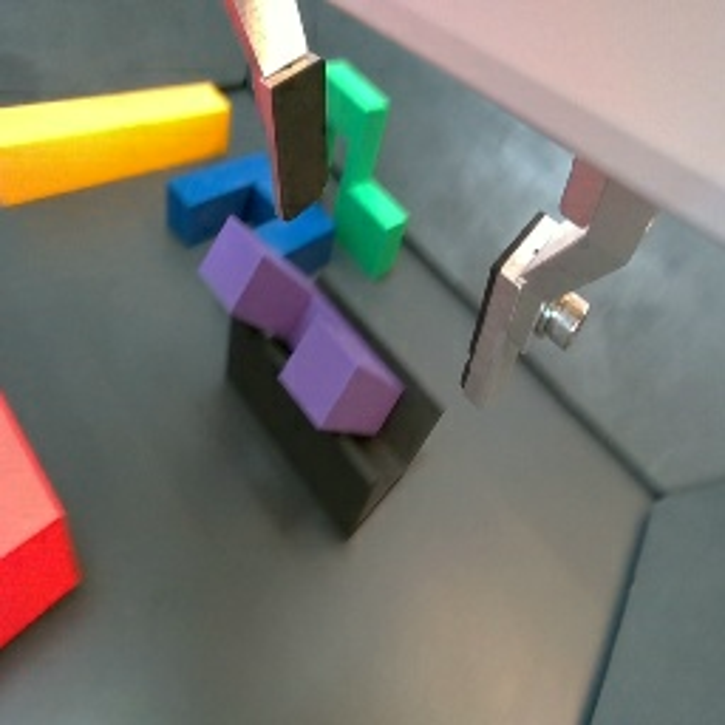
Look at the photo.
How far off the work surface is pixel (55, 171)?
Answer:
Its height is 1.6 centimeters.
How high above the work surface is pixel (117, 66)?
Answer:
Its height is 2.6 centimeters.
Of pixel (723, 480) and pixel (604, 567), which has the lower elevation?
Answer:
It's pixel (604, 567).
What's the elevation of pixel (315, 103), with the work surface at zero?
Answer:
It's 17.3 centimeters up.
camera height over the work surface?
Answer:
It's 23.4 centimeters up.
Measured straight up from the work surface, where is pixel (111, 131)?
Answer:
Its height is 3.4 centimeters.
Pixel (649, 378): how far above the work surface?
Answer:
Its height is 4.4 centimeters.
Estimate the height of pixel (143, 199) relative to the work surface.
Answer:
Its height is 0.0 centimeters.
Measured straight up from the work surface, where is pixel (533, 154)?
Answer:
It's 9.6 centimeters up.
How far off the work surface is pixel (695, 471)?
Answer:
It's 2.5 centimeters up.
